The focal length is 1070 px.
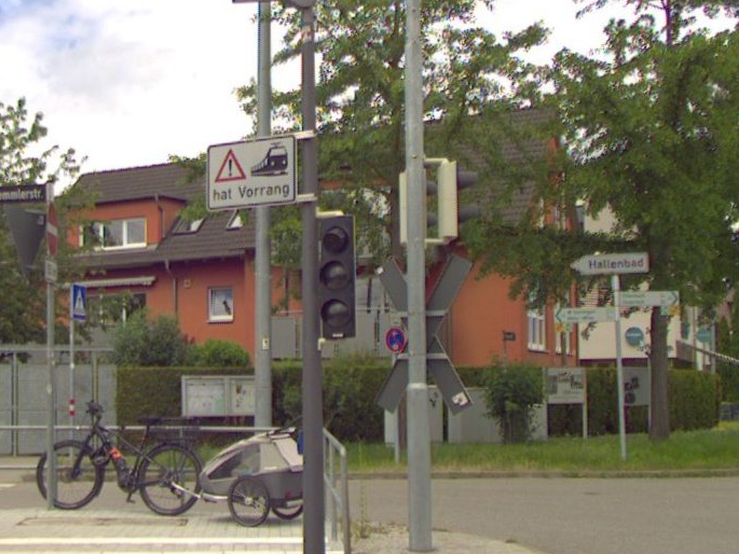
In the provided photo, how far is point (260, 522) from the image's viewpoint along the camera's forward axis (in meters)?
9.84

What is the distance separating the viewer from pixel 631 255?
773 inches

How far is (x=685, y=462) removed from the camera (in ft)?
62.0

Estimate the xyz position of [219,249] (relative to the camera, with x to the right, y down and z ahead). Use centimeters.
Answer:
(-500, -89, 3553)

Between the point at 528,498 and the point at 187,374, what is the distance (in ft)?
33.3

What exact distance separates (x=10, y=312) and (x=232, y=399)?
24.8 feet

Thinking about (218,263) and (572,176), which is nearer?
(572,176)

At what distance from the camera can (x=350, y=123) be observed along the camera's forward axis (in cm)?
1793

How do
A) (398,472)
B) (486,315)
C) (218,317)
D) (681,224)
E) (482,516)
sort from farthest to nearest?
(218,317) → (486,315) → (681,224) → (398,472) → (482,516)

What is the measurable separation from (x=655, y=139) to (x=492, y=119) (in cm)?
308

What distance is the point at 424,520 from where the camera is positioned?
10.3m

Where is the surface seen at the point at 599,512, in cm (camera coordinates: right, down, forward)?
(239, 246, 1217)

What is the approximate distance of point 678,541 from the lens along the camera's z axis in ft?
32.6

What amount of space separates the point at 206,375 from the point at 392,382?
45.1 feet

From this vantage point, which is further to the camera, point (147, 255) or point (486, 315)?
point (147, 255)

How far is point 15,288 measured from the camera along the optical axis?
27971 mm

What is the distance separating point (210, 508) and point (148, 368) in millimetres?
11196

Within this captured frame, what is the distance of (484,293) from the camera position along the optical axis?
104 ft

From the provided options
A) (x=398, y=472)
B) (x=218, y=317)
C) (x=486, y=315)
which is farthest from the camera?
(x=218, y=317)

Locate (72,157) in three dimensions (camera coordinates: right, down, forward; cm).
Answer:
(-743, -292, 2630)

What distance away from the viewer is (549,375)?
78.2 ft

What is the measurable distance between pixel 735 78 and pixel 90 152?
15.4 meters

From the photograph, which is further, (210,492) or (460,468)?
(460,468)
